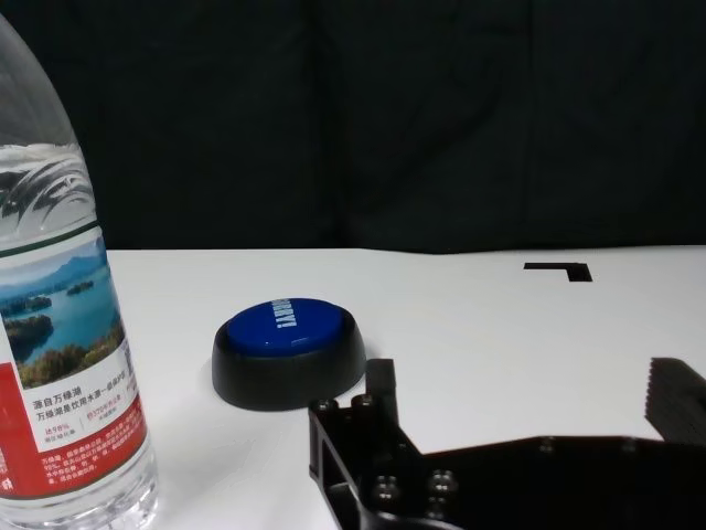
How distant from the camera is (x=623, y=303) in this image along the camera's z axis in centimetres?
44.6

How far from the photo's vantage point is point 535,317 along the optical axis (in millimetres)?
435

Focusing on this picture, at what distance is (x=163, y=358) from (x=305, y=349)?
0.120m

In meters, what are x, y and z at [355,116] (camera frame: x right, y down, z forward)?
(-0.006, -0.132, 0.558)

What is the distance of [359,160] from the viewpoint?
57.5 cm

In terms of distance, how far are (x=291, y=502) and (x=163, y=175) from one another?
404mm

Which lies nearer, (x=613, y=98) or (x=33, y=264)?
(x=33, y=264)

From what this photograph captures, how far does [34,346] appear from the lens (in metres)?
0.219

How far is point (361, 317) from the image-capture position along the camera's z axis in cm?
45.6

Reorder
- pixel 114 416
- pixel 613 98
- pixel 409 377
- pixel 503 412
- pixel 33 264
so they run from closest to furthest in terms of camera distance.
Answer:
pixel 33 264 < pixel 114 416 < pixel 503 412 < pixel 409 377 < pixel 613 98

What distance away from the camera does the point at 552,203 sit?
21.08 inches

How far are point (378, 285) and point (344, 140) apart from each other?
14.1 centimetres

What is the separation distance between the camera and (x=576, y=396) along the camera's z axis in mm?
341

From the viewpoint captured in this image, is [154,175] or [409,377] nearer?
[409,377]

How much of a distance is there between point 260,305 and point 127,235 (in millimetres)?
311

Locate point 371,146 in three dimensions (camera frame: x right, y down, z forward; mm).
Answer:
(7, -108, 563)

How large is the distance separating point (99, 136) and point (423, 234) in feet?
0.977

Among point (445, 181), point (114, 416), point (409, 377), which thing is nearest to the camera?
point (114, 416)

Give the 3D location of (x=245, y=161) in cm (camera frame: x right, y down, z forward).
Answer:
(-10.5, -10.0, 59.2)

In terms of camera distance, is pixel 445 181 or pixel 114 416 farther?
pixel 445 181

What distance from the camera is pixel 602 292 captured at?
467 millimetres

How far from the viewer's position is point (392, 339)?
42.0cm

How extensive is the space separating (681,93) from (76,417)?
0.446 meters
